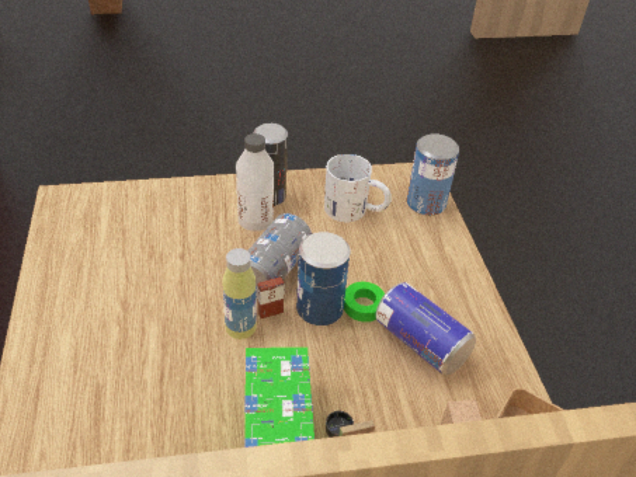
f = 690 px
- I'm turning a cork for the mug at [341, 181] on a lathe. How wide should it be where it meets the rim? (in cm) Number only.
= 6.8
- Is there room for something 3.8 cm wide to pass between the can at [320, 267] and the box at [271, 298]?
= Nope.
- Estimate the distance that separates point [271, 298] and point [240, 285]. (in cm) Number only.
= 8.4
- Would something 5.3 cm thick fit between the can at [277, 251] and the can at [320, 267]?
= Nope.
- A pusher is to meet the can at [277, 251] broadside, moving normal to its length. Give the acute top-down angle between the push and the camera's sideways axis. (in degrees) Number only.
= 25
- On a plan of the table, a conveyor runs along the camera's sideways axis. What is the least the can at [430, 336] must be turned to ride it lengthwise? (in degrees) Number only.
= 47
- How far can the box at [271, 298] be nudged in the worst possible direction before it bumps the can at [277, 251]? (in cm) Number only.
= 0.8
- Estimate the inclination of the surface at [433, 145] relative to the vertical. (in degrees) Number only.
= 89
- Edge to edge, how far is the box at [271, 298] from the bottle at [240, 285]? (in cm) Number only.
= 0.9
